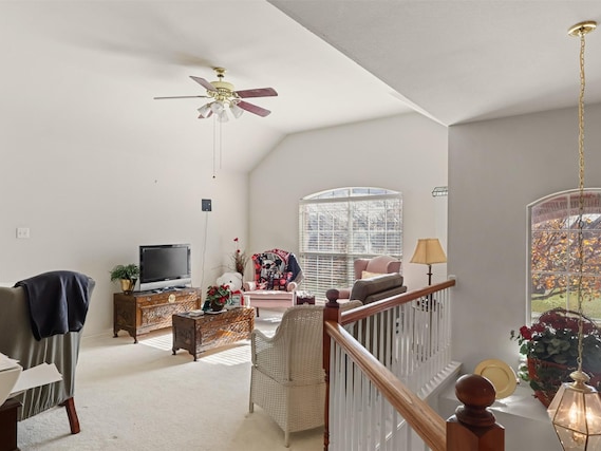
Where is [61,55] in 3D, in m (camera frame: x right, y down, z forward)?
(-2.27, -1.62, 3.75)

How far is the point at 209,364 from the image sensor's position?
4.21 metres

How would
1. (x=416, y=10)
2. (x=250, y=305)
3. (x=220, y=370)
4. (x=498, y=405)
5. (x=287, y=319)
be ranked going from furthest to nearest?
(x=250, y=305) > (x=220, y=370) > (x=498, y=405) > (x=287, y=319) > (x=416, y=10)

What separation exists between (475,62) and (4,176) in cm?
490

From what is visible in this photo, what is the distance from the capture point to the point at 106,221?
540 cm

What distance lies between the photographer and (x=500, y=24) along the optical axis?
78.6 inches

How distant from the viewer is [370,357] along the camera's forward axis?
158 centimetres

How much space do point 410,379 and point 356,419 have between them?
1485 mm

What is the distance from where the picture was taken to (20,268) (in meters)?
4.59

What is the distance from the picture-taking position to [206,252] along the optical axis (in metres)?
6.70

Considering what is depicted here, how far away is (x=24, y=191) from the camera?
4620 millimetres

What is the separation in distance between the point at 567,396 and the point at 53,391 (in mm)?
3318

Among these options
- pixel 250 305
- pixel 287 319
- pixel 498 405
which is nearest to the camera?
pixel 287 319

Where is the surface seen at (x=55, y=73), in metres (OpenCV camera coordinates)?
(-2.50, -1.55, 4.03)

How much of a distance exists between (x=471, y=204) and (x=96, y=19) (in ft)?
12.2

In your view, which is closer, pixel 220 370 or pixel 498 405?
pixel 498 405

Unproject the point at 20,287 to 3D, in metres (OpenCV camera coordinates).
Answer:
(-1.79, 0.40, 2.52)

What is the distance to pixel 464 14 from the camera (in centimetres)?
189

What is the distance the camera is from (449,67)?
254 cm

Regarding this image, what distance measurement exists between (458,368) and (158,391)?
2.80 m

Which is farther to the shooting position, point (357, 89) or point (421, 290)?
point (357, 89)

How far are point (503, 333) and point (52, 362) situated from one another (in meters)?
3.73

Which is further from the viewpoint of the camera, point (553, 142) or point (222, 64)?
point (222, 64)
